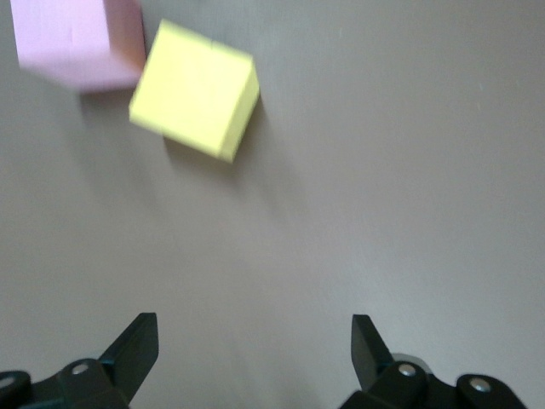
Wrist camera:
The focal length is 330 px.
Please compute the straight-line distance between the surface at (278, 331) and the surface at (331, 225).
Around 99 mm.

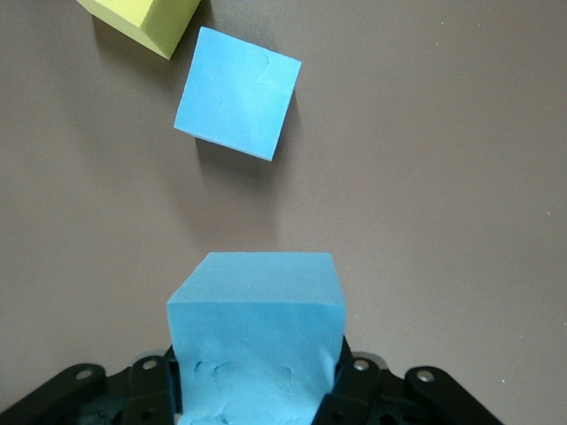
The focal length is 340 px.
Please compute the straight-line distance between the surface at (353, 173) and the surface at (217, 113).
Around 118 mm.

